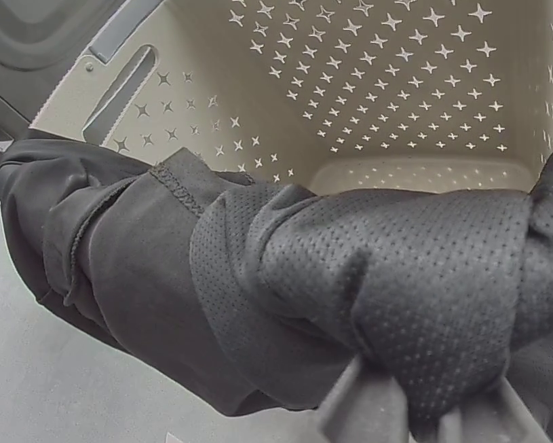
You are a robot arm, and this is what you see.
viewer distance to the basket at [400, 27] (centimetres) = 26.2
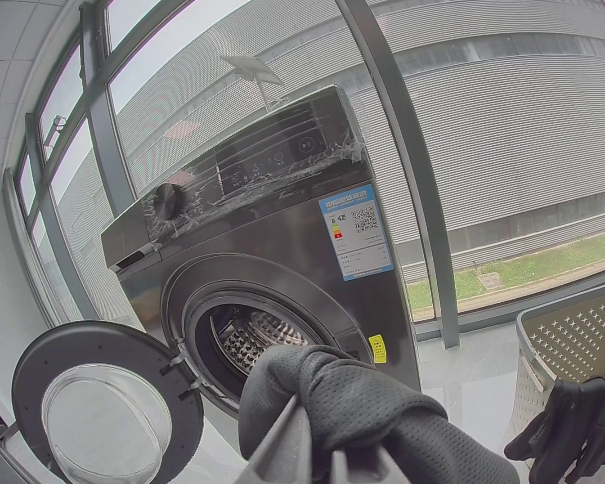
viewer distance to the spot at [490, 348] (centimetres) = 68.9
